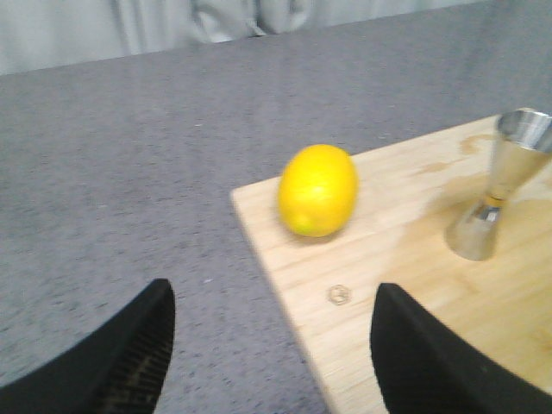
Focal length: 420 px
From the jaws, how far left or right is the jigger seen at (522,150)?
Options: 6.3 inches to the right | 6.3 inches to the left
6.3 inches to the right
Is the gripper going to be short of the jigger even after moving 10 inches in the direction it points?
Options: Yes | No
No
